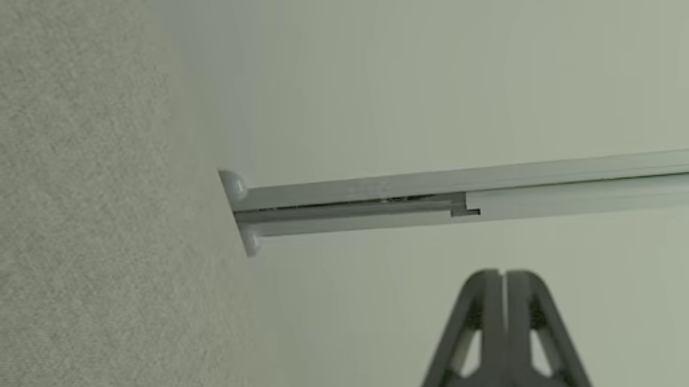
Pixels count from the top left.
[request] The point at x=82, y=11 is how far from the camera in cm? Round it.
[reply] approximately 30 centimeters
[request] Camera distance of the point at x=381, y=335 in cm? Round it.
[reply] approximately 86 centimeters
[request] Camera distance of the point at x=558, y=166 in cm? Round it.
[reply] approximately 72 centimeters
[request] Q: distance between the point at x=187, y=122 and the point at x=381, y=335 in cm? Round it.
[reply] approximately 54 centimeters
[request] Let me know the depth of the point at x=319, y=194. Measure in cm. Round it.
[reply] approximately 79 centimeters
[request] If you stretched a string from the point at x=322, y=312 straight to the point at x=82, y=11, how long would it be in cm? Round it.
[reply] approximately 61 centimeters
